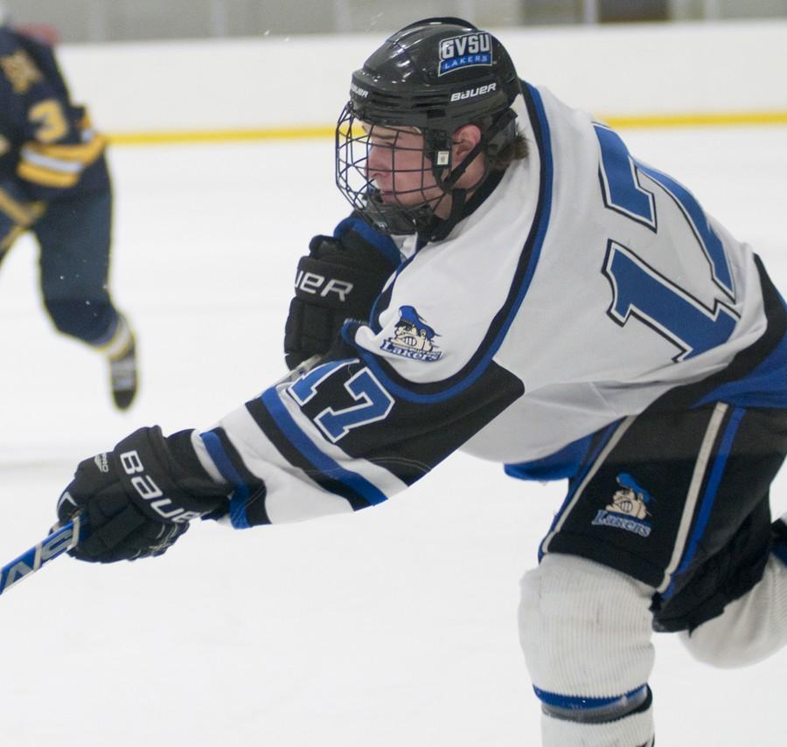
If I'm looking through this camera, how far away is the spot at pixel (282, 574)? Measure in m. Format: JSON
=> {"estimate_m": 3.43}
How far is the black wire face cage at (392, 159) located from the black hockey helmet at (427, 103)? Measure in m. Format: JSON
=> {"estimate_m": 0.10}
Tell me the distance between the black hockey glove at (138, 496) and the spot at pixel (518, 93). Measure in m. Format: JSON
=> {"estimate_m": 0.80}
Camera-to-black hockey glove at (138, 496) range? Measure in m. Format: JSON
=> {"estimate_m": 2.59}
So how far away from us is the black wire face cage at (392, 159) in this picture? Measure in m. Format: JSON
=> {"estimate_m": 2.65}
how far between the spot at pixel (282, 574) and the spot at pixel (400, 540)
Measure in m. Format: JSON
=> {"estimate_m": 0.24}
